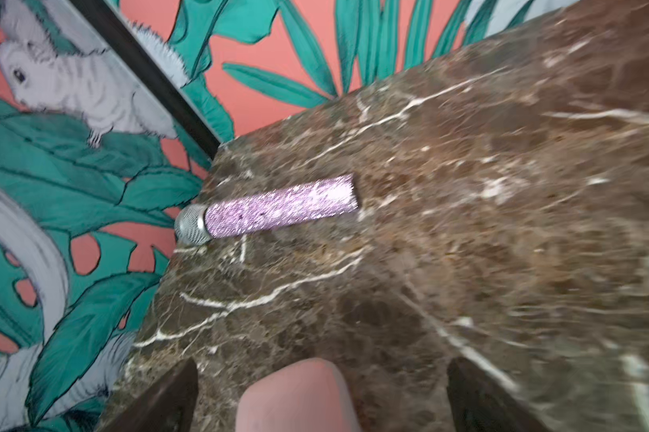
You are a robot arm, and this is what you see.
axial distance tip to the pink sleeve = 3 centimeters.
fingertip distance (the glittery microphone) = 20 centimeters.
sideways alignment to the pink sleeve = Left 1 centimeter.
Own-frame vertical TCP shift toward the pink sleeve = Down.
